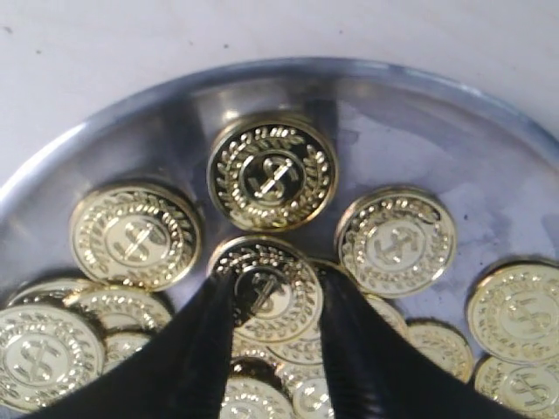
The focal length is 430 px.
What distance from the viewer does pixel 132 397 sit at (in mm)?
62

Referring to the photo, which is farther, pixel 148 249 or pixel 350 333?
pixel 148 249

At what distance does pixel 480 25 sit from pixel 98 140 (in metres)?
0.100

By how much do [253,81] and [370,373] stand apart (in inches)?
2.74

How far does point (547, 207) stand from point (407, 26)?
0.209ft

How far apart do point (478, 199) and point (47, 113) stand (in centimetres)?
11.7

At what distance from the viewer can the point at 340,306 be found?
9.6 cm

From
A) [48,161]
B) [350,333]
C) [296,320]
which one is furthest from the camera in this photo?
[296,320]

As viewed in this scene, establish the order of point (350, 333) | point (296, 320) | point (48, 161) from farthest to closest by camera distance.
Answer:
1. point (296, 320)
2. point (48, 161)
3. point (350, 333)

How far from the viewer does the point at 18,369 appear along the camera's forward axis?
4.82 inches

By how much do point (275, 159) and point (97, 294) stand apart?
2.44 inches

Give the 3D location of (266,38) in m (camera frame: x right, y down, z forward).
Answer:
(-0.003, -0.038, 0.108)

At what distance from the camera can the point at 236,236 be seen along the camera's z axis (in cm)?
12.2

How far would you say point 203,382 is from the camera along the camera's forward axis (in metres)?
0.078

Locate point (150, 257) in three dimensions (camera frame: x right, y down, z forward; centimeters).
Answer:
(-3.6, 1.9, 12.0)

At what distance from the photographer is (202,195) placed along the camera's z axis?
0.118 metres

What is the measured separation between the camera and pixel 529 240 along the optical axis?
126mm

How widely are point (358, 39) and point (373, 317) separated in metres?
0.067

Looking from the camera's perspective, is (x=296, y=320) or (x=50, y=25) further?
(x=296, y=320)

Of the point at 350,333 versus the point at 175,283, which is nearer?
the point at 350,333

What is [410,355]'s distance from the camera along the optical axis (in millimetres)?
78

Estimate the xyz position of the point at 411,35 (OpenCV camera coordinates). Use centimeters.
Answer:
(3.4, -3.9, 10.9)

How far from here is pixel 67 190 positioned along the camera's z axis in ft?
0.367
